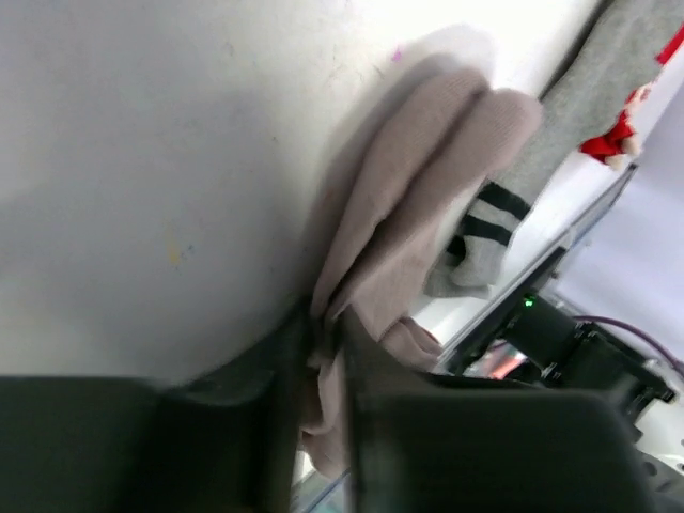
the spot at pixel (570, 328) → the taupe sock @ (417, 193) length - 15 inches
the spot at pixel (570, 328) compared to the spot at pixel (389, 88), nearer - the spot at pixel (389, 88)
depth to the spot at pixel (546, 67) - 7 inches
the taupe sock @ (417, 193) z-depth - 5 inches
